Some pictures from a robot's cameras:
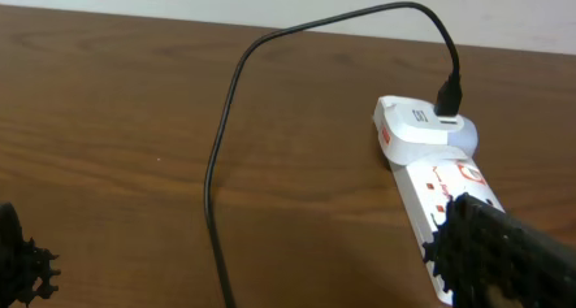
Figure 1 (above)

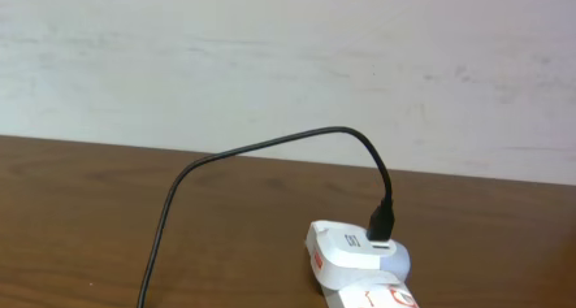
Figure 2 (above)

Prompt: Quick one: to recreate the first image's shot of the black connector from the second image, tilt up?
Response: No.

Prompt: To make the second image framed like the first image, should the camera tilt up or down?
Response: Down.

